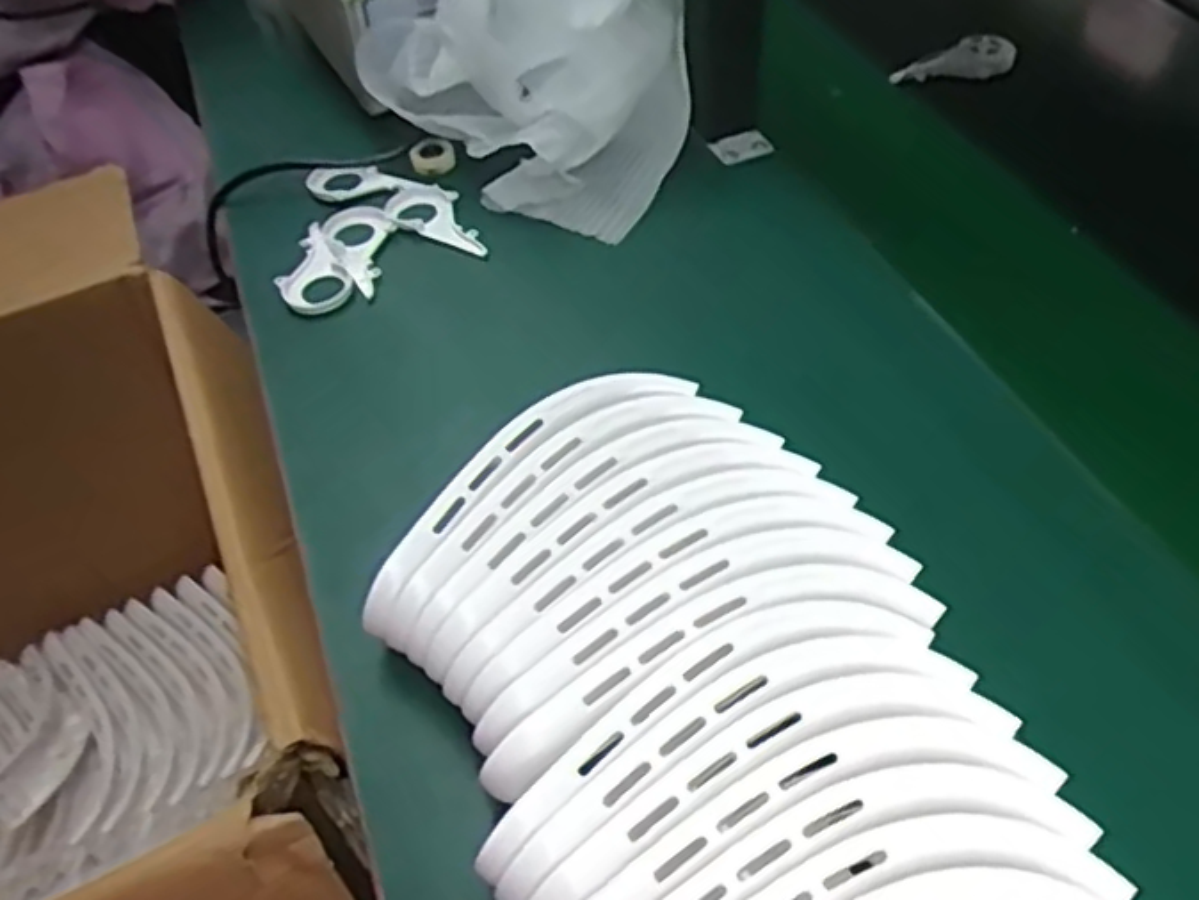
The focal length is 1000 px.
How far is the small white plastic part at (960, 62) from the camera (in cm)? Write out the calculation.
Endpoints: (891, 73), (1013, 67)
Physical size: about 9.6 cm
Size in the image = sqrt((1013 - 891)^2 + (73 - 67)^2) = 122 px
Distance from the camera = focal length * physical size / size in the image = 1000 * 9.6 / 122 = 78.7 cm
